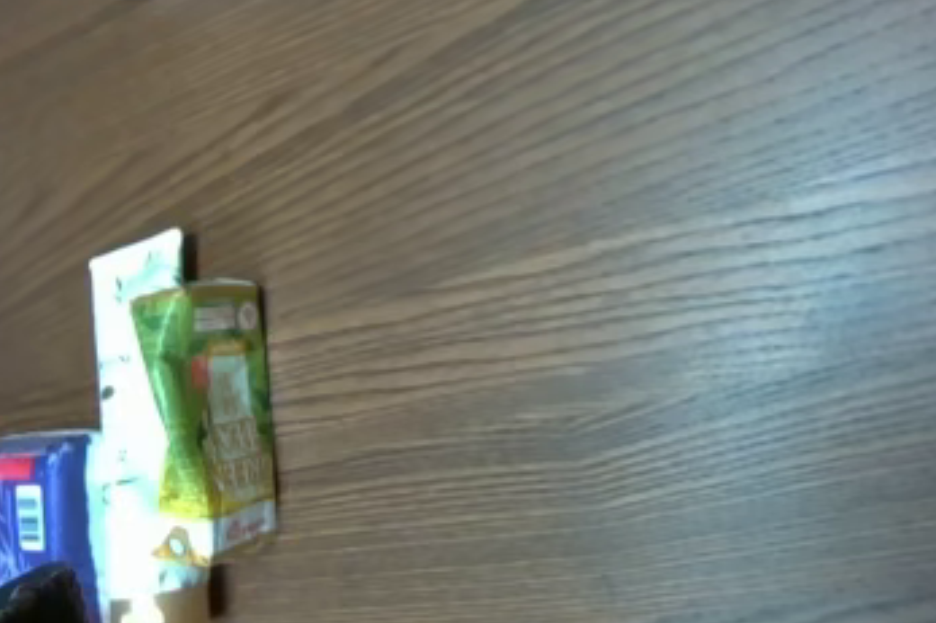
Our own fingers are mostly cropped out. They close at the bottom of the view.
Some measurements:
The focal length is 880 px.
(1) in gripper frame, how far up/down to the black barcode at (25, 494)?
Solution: The up/down move of the end effector in its own frame that lines it up with the black barcode at (25, 494) is 21 centimetres down.
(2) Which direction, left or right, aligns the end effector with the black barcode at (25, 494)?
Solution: To reach the black barcode at (25, 494), the hand has to go left.
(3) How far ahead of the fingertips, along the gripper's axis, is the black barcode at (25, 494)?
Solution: The axial distance from the jaws to the black barcode at (25, 494) is 29 centimetres.
